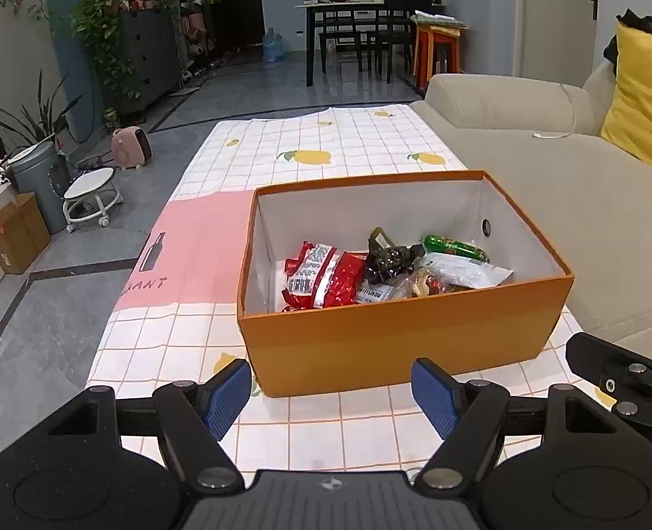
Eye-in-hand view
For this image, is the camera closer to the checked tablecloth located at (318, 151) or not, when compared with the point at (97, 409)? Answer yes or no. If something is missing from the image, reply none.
no

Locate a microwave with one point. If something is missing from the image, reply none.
none

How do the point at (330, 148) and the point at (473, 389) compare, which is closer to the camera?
the point at (473, 389)

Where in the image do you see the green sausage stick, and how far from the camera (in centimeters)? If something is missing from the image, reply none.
(455, 246), 46.1 centimetres

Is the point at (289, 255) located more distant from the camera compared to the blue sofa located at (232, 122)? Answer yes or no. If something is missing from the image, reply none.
none

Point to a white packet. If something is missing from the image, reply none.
(470, 272)

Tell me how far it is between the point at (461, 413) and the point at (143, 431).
8.5 centimetres

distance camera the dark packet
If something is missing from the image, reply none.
42.3 centimetres

